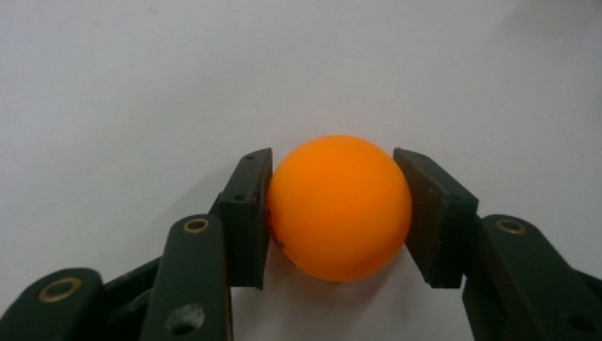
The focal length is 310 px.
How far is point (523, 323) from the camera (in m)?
0.05
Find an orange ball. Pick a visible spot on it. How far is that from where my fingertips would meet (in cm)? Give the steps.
Where the fingertips would meet: at (328, 176), depth ≈ 11.2 cm
Orange ball: at (340, 199), depth ≈ 7.3 cm
Ahead = object depth - fingertip depth = 7.3 - 11.2 = -3.9 cm
Right of the fingertips ≈ -0.1 cm
Down from the fingertips ≈ 0.5 cm
Total distance = √(ahead² + right² + down²) = √((-3.9)² + (-0.1)² + 0.5²) = 3.9 cm
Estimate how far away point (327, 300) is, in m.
0.10
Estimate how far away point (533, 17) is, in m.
0.17
